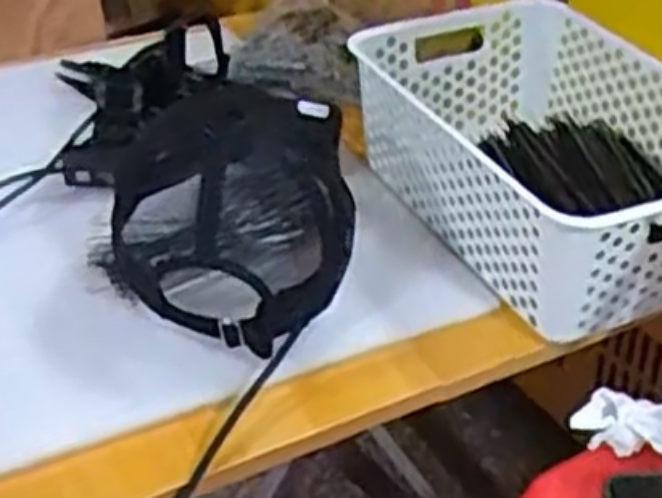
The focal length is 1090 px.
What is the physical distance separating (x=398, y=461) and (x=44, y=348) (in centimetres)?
63.7

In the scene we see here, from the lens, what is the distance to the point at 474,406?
129.6 cm

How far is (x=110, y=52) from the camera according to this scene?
1047mm

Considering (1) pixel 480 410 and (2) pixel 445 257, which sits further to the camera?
(1) pixel 480 410

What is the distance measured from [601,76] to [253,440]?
1.428ft

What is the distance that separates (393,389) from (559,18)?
389 mm

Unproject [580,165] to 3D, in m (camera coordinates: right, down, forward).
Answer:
(0.202, -0.068, 0.875)

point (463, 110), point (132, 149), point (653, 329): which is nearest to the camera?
point (132, 149)

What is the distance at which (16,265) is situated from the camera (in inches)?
31.50

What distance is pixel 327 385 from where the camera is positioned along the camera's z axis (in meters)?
0.701

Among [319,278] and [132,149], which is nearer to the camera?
[319,278]

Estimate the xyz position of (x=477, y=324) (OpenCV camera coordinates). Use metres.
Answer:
(0.100, 0.052, 0.740)

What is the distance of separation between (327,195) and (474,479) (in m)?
0.664

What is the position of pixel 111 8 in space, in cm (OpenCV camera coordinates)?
(-40.9, -44.9, 204.0)

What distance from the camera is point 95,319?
750 mm

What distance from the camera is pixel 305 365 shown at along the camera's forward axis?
709 millimetres

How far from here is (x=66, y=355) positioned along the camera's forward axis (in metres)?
0.728

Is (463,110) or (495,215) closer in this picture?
(495,215)

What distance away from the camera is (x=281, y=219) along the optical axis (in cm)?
79.9

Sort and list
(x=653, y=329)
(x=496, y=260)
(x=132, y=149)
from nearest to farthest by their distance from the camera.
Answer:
(x=496, y=260) < (x=132, y=149) < (x=653, y=329)

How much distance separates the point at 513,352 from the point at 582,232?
106 mm

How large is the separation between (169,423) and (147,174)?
0.222m

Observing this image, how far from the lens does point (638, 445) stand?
0.691 metres
